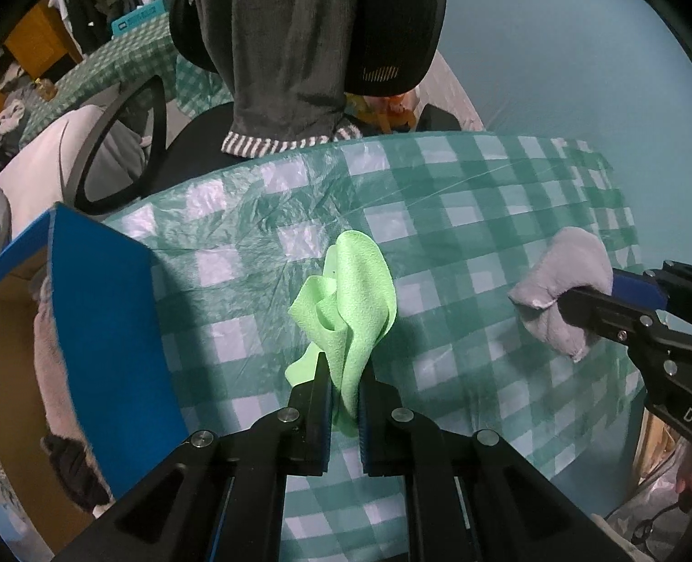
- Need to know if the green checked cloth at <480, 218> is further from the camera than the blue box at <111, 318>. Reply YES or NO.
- YES
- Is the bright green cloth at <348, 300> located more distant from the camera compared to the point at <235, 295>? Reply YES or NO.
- NO
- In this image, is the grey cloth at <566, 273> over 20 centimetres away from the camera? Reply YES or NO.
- NO
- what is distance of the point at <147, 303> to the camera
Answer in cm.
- I'd estimate 17 centimetres.
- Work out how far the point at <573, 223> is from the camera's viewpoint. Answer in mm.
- Maybe 232 millimetres.
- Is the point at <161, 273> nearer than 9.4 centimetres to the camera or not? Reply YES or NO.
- NO
